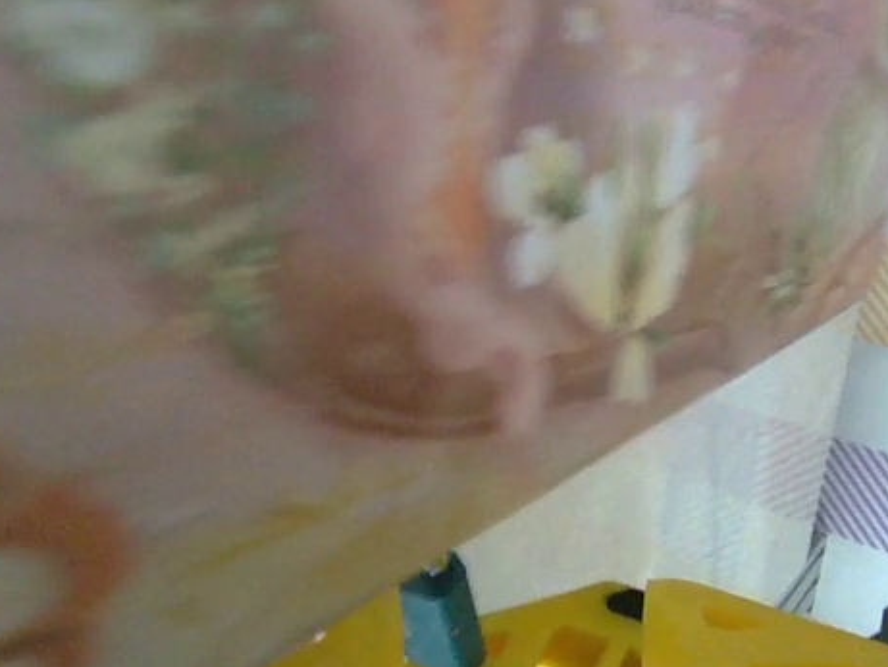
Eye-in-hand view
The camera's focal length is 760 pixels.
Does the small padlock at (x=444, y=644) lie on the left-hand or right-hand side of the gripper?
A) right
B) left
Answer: B
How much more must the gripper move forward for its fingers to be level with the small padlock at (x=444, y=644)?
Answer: 2.0 centimeters.
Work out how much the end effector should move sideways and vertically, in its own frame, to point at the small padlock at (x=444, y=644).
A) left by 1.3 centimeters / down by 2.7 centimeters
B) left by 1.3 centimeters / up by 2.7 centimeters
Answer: A
